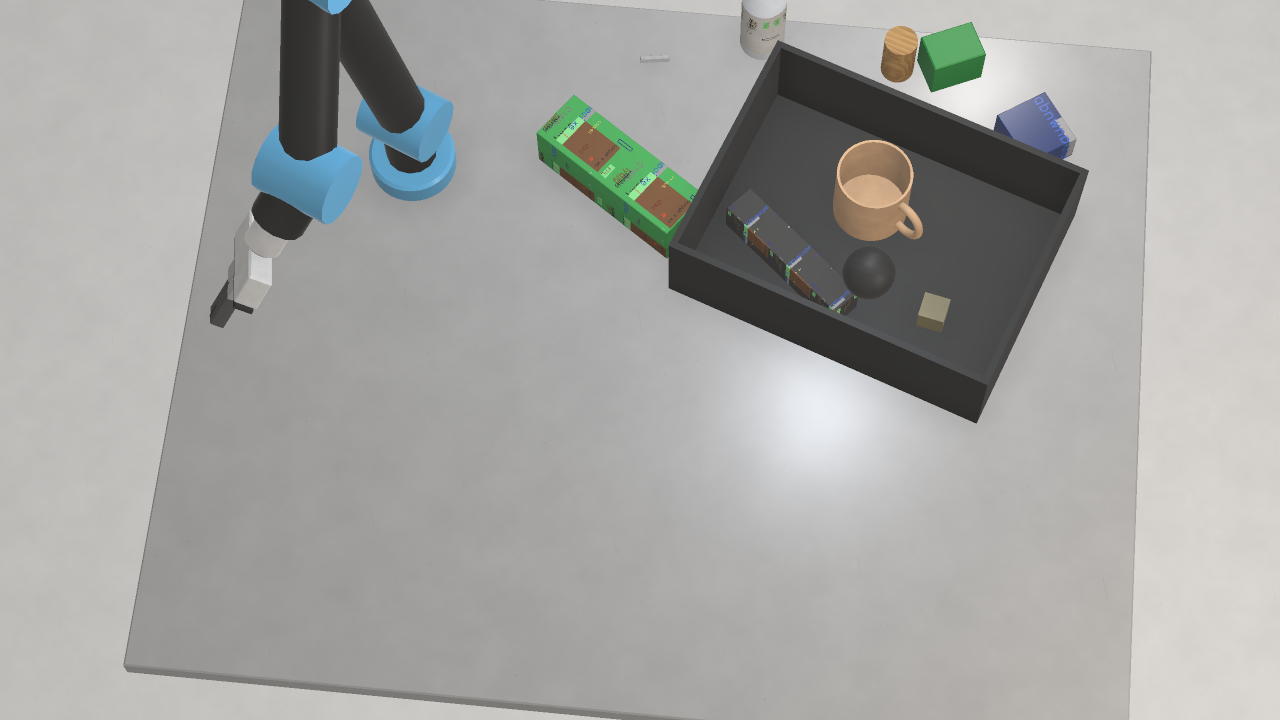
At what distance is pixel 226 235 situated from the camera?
3.285 metres

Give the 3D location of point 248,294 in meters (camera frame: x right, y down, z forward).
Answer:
(-0.411, -0.069, 2.855)

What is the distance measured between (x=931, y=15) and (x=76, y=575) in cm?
152.0

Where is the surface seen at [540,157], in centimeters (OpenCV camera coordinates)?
(-12.1, -24.6, 331.1)

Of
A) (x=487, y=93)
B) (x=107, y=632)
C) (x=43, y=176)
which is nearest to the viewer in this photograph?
(x=487, y=93)

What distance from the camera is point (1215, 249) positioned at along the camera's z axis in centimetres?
398.5

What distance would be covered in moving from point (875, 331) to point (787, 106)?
0.381 meters

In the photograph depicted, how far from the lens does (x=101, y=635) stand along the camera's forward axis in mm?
3776

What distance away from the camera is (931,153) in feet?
10.818

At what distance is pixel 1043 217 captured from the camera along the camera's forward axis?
10.761 ft

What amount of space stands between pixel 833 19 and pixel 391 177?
109.1 cm

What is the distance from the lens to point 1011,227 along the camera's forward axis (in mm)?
3275

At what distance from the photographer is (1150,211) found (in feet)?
13.156

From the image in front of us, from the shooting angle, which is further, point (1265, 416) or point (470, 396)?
point (1265, 416)

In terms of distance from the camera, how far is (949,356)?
321.1 cm

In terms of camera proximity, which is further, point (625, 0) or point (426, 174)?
point (625, 0)

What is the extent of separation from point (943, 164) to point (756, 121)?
0.234 meters
